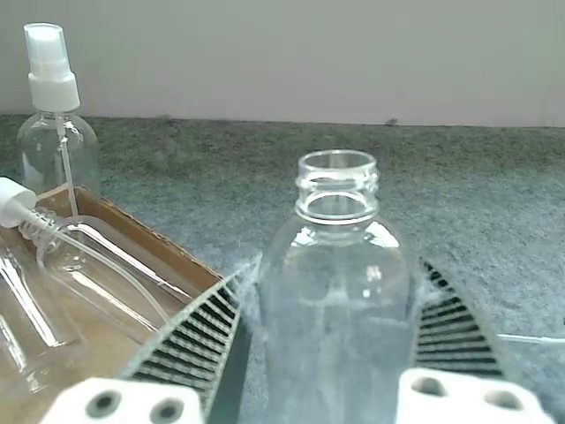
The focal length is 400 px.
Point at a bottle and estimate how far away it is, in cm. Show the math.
Location: (57, 145)
Edges: (51, 24), (60, 184)
Span in the image = sqrt((60 - 51)^2 + (184 - 24)^2) = 160 px
Physical span ≈ 8.9 cm
Distance = focal length * physical span / span in the image = 400 * 8.9 / 160 = 22.2 cm
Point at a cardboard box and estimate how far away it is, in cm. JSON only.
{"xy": [110, 349], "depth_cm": 22.3}
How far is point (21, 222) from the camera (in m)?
0.209
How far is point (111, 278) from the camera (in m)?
0.214
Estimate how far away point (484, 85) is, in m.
0.470
